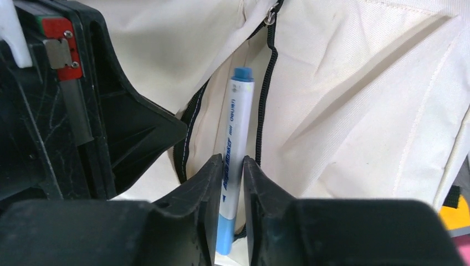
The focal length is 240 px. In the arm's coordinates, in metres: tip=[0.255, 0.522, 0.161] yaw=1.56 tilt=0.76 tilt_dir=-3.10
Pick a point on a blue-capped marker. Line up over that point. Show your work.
Blue-capped marker: pixel (237, 119)
Going straight down, the gripper lands at: (231, 160)
Gap right in the image ≈ 0.004 m
Gap up in the image ≈ 0.027 m
Image right, in the arm's axes = (cos(yaw), sin(yaw)) = (cos(1.56), sin(1.56)) = (0.011, 1.000)
Image up, in the arm's axes = (-sin(yaw), cos(yaw)) = (-1.000, 0.011)
Move = gap right * image right + gap up * image up = 0.004 * (0.011, 1.000) + 0.027 * (-1.000, 0.011) = (-0.027, 0.004) m
Target = tip + move = (0.255, 0.522) + (-0.027, 0.004) = (0.228, 0.526) m
Distance to move = sqrt((-0.027)^2 + 0.004^2) = 0.027 m
Lined up before moving (within 0.02 m)? 0.027 >= 0.02, so no
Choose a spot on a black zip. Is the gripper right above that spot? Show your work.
Black zip: pixel (266, 83)
Going straight down, the gripper lands at: (231, 160)
Gap right in the image ≈ 0.022 m
Gap up in the image ≈ 0.050 m
Image right, in the arm's axes = (cos(yaw), sin(yaw)) = (cos(1.56), sin(1.56)) = (0.011, 1.000)
Image up, in the arm's axes = (-sin(yaw), cos(yaw)) = (-1.000, 0.011)
Move = gap right * image right + gap up * image up = 0.022 * (0.011, 1.000) + 0.050 * (-1.000, 0.011) = (-0.050, 0.023) m
Target = tip + move = (0.255, 0.522) + (-0.050, 0.023) = (0.205, 0.545) m
Distance to move = sqrt((-0.050)^2 + 0.023^2) = 0.055 m
Lined up (within 0.02 m)? 0.055 >= 0.02, so no
